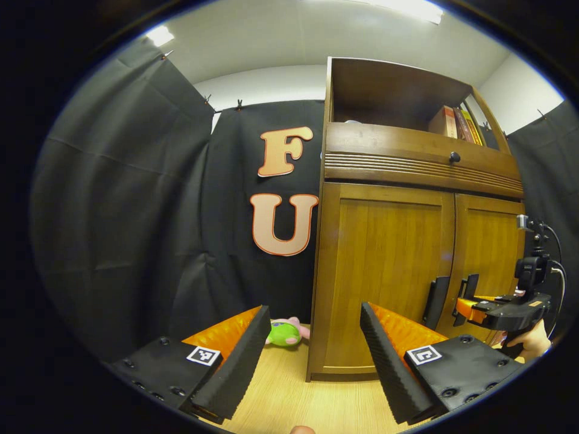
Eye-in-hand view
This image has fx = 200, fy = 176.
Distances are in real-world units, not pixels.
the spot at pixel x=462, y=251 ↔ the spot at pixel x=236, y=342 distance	42.3 centimeters
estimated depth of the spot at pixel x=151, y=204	59.8 centimeters
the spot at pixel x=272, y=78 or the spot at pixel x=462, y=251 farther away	the spot at pixel x=272, y=78
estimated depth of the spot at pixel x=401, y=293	29.1 centimeters
